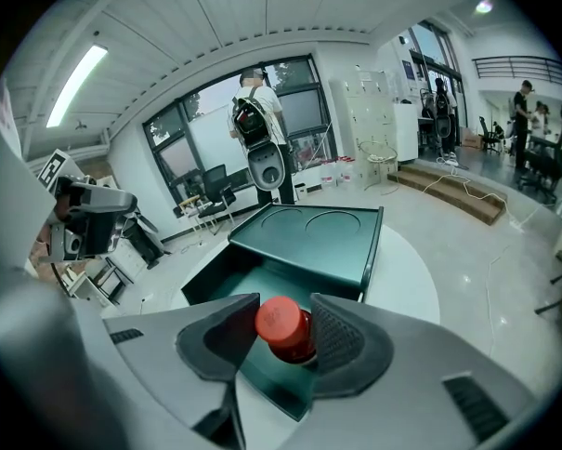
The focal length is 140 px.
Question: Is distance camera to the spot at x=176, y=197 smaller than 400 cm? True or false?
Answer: True.

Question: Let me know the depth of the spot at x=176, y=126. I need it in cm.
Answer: 206.6 cm.

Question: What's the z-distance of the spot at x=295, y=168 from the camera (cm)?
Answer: 267.3 cm.

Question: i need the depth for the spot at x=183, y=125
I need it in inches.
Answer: 81.6 in.

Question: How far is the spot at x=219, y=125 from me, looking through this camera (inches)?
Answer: 87.0 in.

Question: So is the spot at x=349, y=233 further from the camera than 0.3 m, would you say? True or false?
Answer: False.

